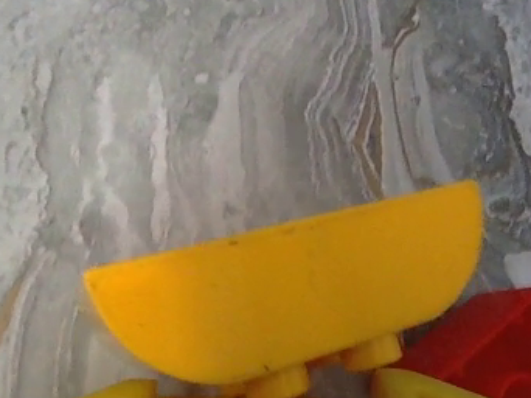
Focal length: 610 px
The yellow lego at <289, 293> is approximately 0.02 meters in width.
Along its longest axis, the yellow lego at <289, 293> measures 0.05 meters.
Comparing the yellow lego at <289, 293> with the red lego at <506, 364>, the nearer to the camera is the yellow lego.
